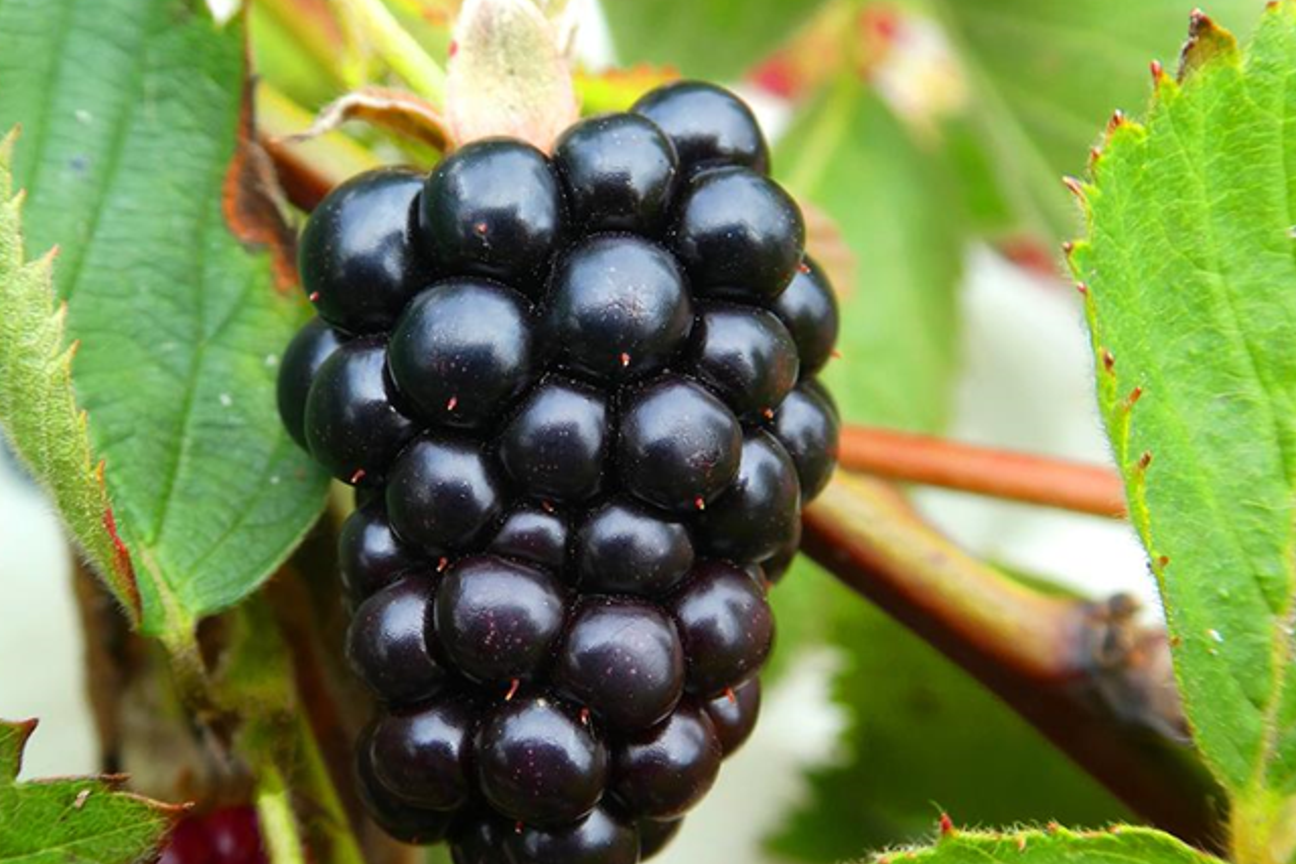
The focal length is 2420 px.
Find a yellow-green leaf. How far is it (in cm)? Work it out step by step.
Position in the image: (1262, 392)
Edge pixels: (1268, 9), (1268, 860)
Apparent size = 860 − 9 = 851 px
Physical size ≈ 3.2 cm
Depth = focal length × physical size ÷ apparent size = 2420 × 3.2 ÷ 851 = 9.1 cm
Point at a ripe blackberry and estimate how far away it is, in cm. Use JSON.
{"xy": [566, 473], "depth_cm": 8.7}
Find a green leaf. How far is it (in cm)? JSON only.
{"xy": [140, 228], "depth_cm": 10.3}
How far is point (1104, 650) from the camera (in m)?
0.104
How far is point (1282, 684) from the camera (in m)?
0.093
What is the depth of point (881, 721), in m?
0.138
